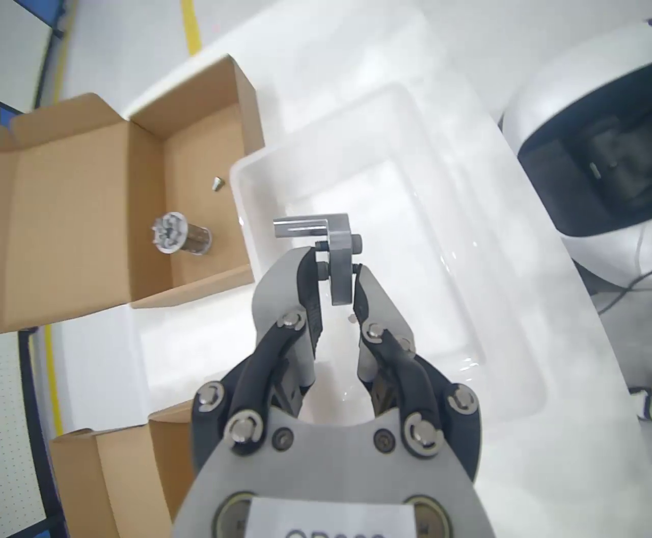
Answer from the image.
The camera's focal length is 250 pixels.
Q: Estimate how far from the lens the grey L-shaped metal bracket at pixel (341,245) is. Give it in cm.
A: 11.6 centimeters
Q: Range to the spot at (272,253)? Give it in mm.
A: 294 millimeters
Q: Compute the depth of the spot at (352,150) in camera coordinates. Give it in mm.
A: 318 millimeters
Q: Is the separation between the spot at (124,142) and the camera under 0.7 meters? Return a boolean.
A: true
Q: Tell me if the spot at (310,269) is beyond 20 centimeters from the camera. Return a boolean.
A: false
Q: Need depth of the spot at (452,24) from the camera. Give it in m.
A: 0.797 meters
